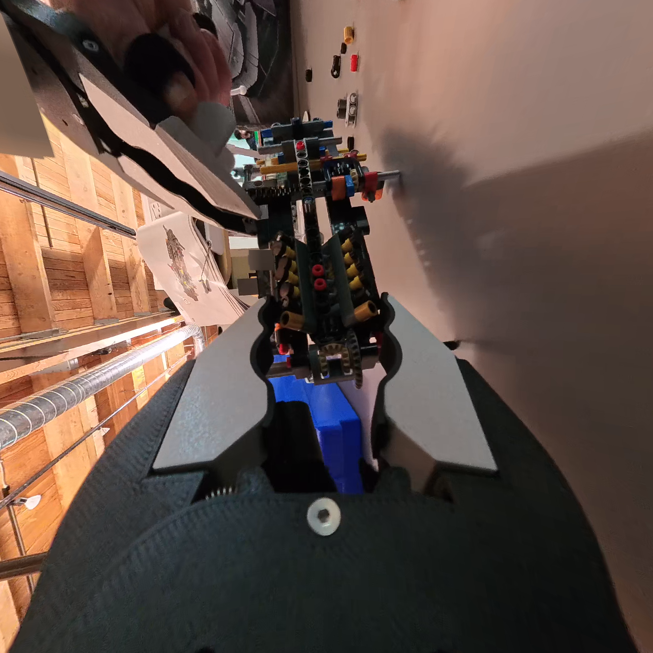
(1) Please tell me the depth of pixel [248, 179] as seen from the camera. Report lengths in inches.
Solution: Maybe 7.0 in.
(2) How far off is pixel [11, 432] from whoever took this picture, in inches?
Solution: Looks like 73.0 in.
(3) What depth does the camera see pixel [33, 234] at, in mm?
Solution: I'd say 2834 mm.
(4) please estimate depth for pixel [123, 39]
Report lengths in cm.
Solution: Close to 14.3 cm.
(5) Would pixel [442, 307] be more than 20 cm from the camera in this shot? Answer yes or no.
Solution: No.
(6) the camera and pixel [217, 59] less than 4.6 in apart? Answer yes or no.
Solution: No.
